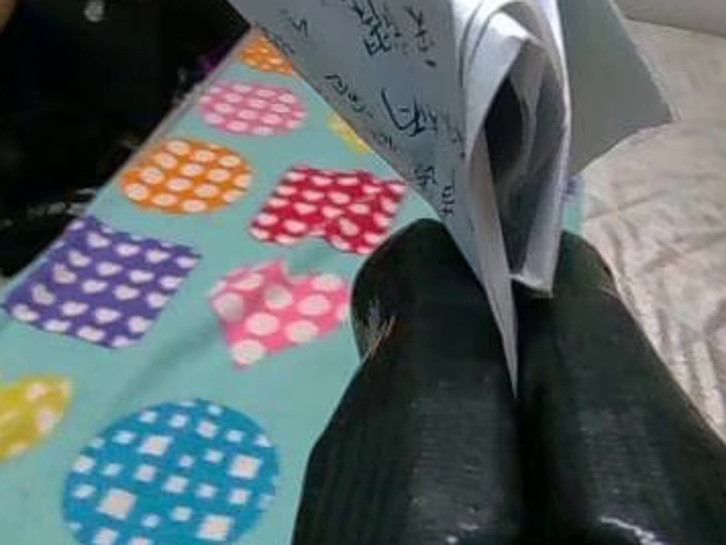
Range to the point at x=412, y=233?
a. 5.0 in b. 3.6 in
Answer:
b
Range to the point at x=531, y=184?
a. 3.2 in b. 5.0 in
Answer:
a
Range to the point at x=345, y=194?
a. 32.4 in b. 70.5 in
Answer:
a
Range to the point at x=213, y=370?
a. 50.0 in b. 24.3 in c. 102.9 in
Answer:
b
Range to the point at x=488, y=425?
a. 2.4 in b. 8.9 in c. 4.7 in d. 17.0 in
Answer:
a
